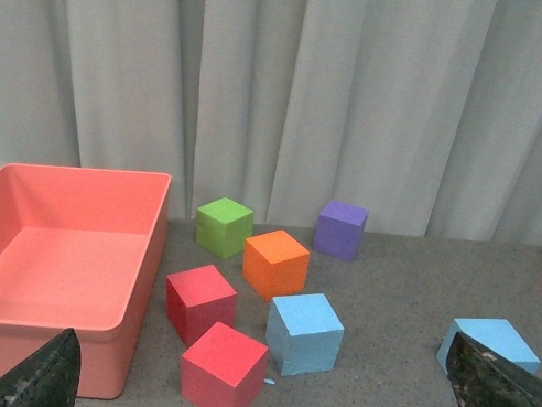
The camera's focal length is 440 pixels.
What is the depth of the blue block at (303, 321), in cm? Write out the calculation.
True size ≈ 8.2 cm
Edges: (301, 294), (308, 372)
Size in pixels = √((308 - 301)² + (372 - 294)²) = 78 px
Distance from the camera = focal length · true size / size in pixels = 440 · 8.2 / 78 = 46.3 cm
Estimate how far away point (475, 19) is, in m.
0.547
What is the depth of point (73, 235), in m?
0.669
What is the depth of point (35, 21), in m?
0.595
